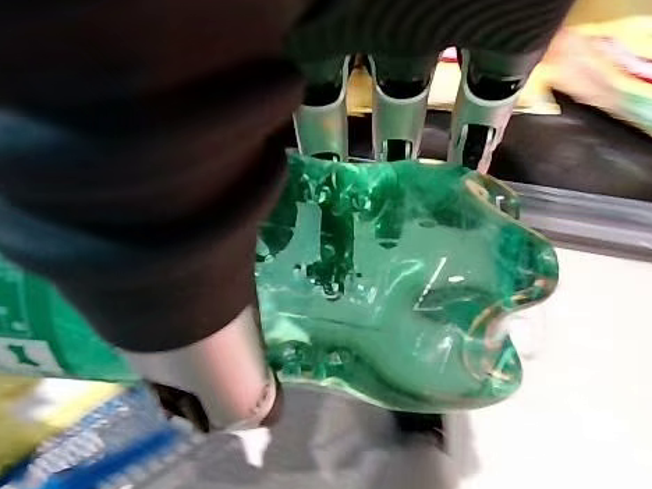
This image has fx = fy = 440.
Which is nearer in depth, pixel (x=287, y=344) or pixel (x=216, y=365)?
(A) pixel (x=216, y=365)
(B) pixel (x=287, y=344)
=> A
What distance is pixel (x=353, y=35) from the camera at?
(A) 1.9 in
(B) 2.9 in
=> B
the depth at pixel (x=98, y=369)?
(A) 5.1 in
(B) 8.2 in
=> A
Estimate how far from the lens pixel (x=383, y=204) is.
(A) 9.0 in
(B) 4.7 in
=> B
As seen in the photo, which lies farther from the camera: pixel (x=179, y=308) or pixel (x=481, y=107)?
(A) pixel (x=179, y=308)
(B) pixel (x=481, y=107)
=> B
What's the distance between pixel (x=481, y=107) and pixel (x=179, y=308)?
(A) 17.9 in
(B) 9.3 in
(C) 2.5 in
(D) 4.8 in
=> D
